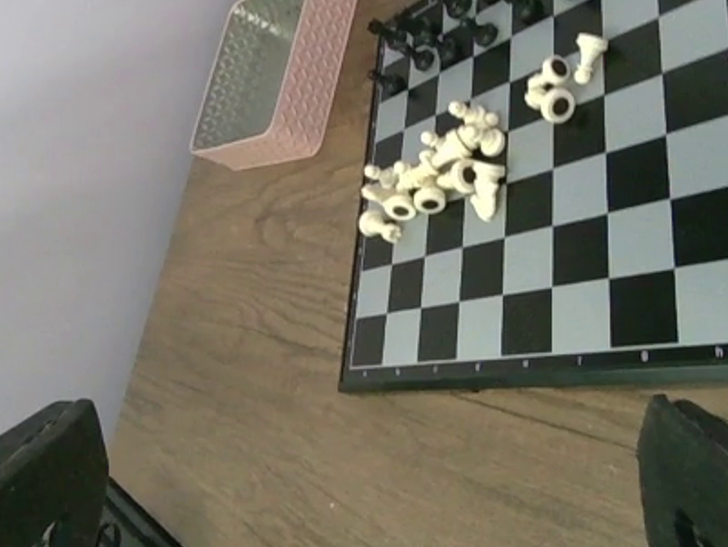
How distant is the chequered black-and-white board at 639,257 from the gripper fingertips? A rough figure will do. Spell it out.
Answer:
twenty-five centimetres
How distant is the cream-white pawn at 590,44 from the gripper fingertips? A rough figure will do. Spell it out.
Answer:
thirty-one centimetres
